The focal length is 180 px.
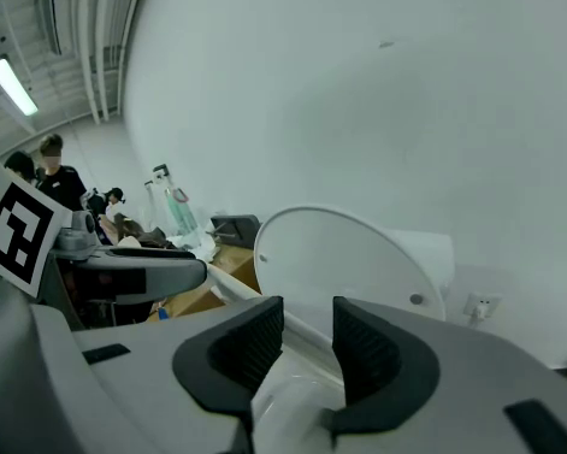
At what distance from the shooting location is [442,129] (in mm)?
219

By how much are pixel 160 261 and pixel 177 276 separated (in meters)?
0.018

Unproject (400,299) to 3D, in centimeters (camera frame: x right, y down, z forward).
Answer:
(13.9, 9.2, 19.0)

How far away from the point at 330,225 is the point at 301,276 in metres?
0.125

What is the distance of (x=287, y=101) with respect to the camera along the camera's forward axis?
1.350ft

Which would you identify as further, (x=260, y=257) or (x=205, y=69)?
(x=205, y=69)

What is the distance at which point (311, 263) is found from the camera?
0.279 metres

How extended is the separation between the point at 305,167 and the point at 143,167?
9.143 ft

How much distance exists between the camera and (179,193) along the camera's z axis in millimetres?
787

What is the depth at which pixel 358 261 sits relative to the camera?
21.6cm

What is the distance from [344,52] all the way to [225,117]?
49.2cm

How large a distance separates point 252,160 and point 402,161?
0.485 meters

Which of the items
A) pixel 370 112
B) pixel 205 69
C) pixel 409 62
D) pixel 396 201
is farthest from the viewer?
pixel 205 69

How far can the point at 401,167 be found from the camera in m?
0.307

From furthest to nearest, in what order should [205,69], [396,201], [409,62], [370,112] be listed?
[205,69] → [396,201] → [370,112] → [409,62]

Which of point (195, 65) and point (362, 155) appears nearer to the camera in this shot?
point (362, 155)

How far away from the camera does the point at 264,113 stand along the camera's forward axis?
480mm

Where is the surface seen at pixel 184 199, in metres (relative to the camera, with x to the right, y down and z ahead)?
(-0.460, -0.120, 0.798)

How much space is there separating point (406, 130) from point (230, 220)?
0.596 m

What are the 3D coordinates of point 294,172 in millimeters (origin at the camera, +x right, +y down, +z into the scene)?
(30, -157, 513)

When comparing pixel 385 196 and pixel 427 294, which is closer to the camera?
pixel 427 294

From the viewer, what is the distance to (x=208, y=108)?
0.657 metres

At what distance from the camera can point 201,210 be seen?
1219 mm
